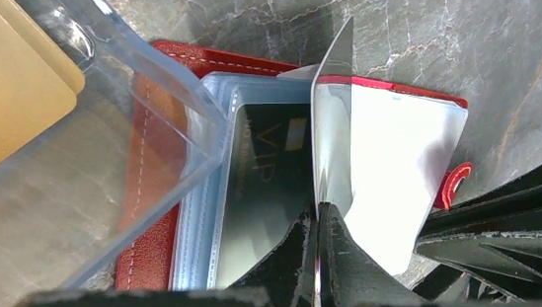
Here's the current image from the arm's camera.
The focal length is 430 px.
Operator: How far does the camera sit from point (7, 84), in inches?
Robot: 3.5 inches
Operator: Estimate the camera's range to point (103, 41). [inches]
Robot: 4.4 inches
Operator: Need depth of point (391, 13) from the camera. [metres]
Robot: 0.162 metres
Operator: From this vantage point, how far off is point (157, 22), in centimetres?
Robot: 11.7 centimetres
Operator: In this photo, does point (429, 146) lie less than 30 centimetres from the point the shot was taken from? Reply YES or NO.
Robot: YES
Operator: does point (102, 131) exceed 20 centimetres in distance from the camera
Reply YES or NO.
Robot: NO
